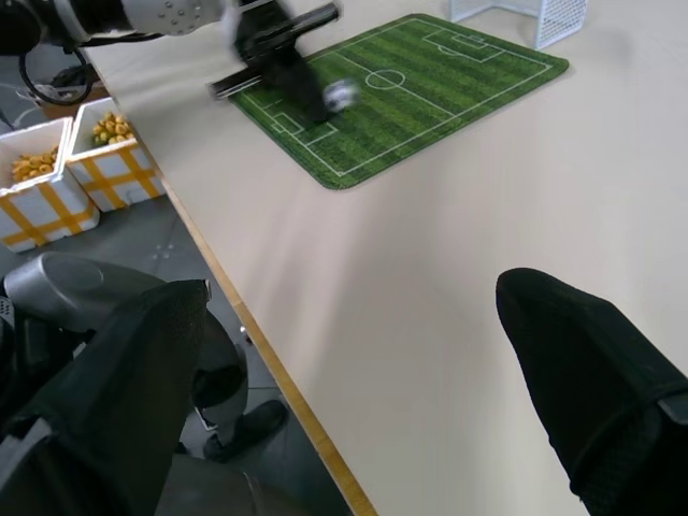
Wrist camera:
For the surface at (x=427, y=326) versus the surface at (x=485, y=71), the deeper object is the surface at (x=485, y=71).
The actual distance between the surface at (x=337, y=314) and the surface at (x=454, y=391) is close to 67 mm.
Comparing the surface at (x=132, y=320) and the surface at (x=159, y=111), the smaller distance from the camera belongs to the surface at (x=132, y=320).
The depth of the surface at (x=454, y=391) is 177 mm.
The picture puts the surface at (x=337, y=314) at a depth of 214 mm.
